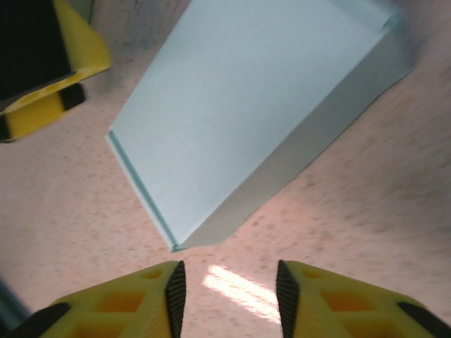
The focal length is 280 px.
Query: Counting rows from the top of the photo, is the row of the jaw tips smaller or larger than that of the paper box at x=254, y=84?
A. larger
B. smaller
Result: A. larger
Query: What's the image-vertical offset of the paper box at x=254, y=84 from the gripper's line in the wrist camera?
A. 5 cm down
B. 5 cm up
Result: B. 5 cm up
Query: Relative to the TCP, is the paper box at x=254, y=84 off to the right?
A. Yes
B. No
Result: A. Yes
